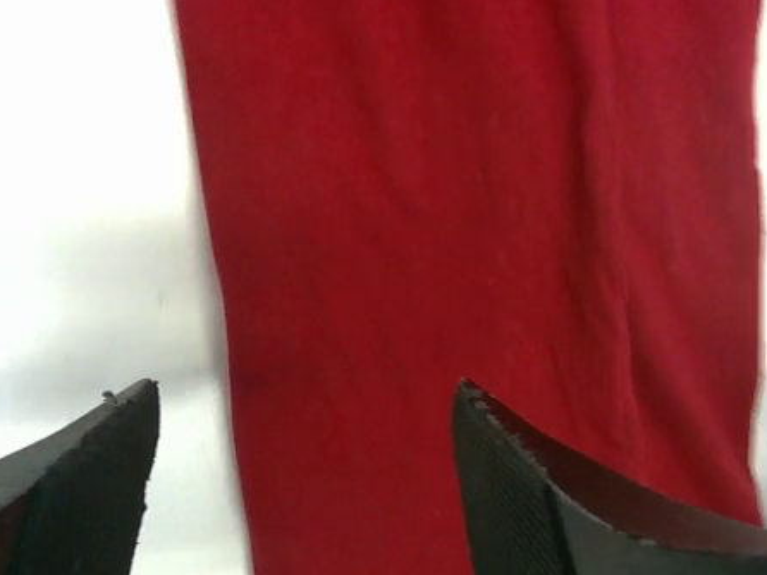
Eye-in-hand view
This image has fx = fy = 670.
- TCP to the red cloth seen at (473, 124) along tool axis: 117 millimetres
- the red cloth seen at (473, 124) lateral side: right
